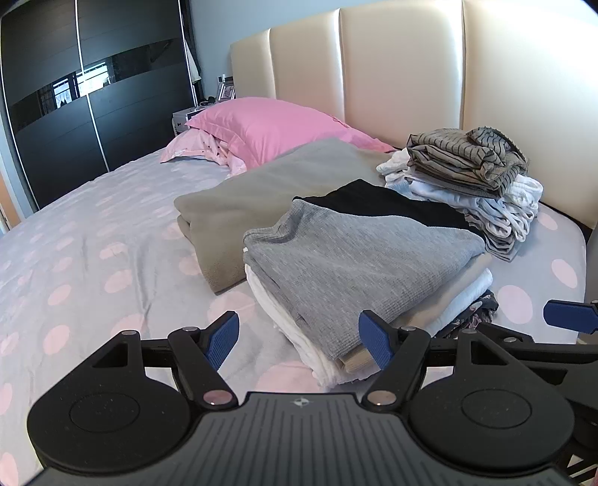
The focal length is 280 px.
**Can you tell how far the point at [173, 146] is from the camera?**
Approximately 105 cm

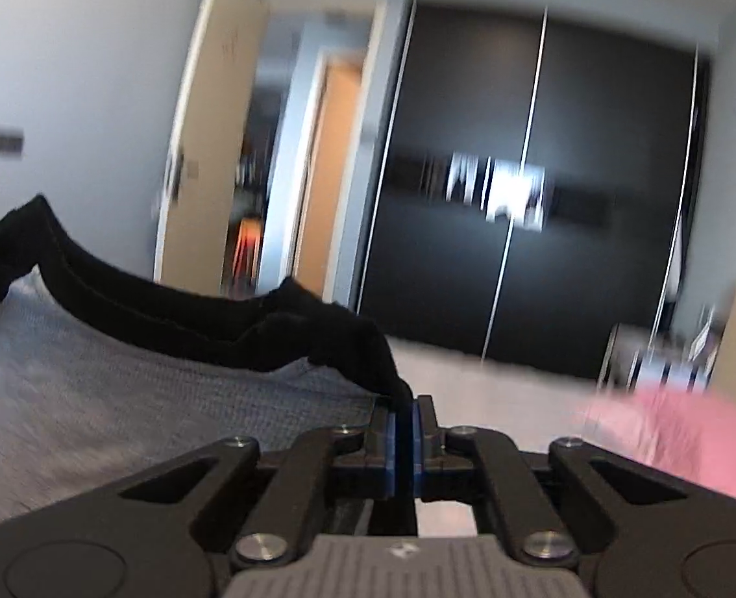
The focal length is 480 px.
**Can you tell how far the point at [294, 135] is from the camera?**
Approximately 314 cm

